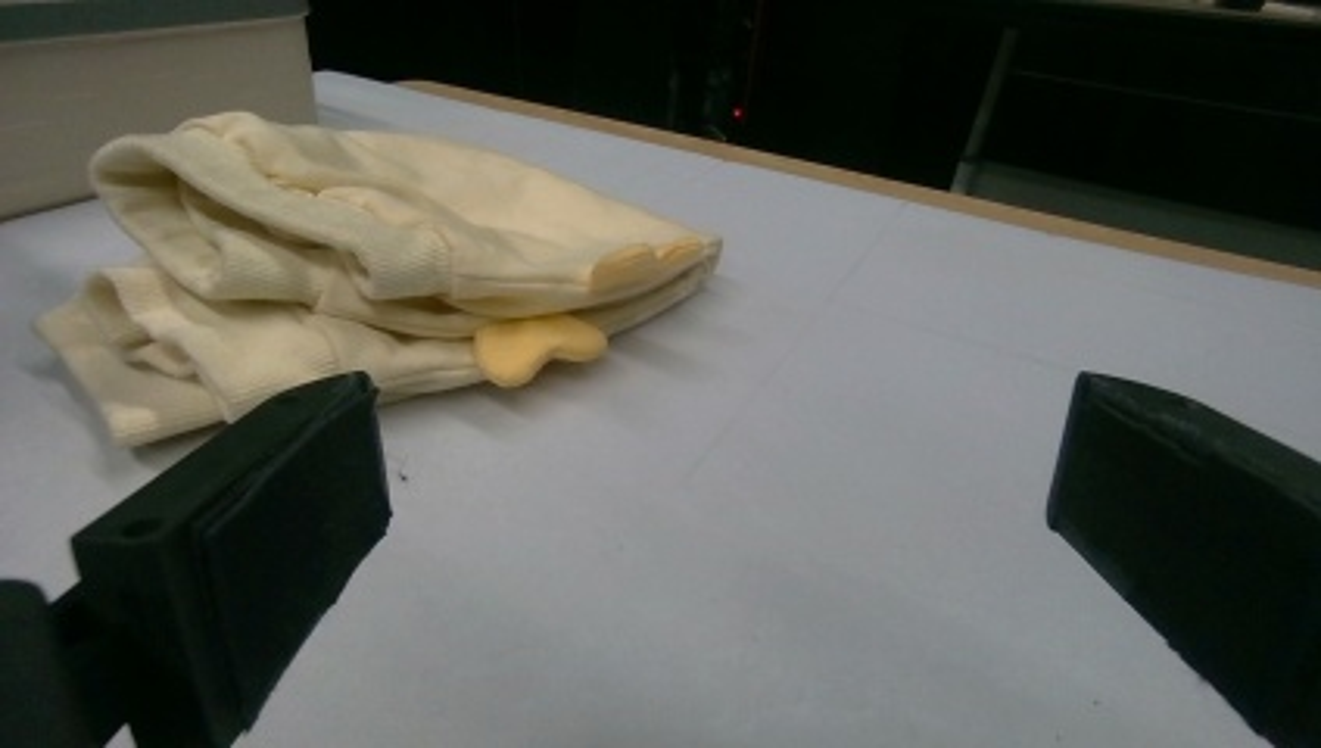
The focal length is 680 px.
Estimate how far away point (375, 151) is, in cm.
27.7
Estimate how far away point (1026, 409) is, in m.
0.237
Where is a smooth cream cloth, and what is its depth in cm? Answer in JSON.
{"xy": [391, 257], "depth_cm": 19.3}
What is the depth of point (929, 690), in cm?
14.9
